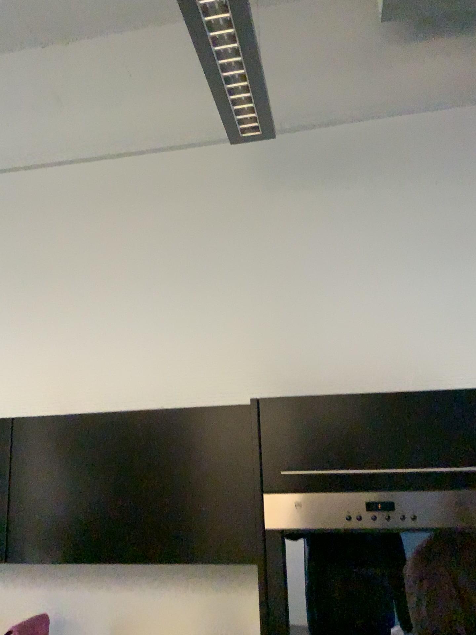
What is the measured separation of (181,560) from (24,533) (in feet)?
1.66

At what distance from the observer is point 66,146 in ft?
7.58

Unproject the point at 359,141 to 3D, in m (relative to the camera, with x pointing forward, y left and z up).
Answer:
(2.08, -0.48, 0.66)

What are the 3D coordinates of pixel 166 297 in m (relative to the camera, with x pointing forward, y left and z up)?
(2.09, 0.28, 0.05)

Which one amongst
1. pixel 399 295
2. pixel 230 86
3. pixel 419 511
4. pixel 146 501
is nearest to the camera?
pixel 419 511

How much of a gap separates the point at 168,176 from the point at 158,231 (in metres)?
0.24

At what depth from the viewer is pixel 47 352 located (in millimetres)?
2141

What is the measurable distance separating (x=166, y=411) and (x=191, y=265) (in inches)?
26.0

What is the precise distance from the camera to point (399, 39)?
2.12 m

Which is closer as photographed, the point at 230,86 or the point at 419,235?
the point at 230,86

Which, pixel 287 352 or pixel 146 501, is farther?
pixel 287 352

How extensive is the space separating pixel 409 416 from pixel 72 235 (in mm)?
1575

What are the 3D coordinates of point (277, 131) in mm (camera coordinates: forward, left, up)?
(2145, -165, 726)

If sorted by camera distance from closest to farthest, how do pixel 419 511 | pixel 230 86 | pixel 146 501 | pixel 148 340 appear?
pixel 419 511, pixel 230 86, pixel 146 501, pixel 148 340

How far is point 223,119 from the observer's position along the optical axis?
1586 millimetres

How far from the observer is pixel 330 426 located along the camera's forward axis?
4.24ft

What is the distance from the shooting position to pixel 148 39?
2.36m

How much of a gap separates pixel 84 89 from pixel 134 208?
25.0 inches

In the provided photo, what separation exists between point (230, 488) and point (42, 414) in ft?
2.98

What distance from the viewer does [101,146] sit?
2.28 m

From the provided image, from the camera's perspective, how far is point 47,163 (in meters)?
2.32

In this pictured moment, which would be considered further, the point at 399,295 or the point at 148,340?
the point at 148,340

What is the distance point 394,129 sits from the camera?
206cm
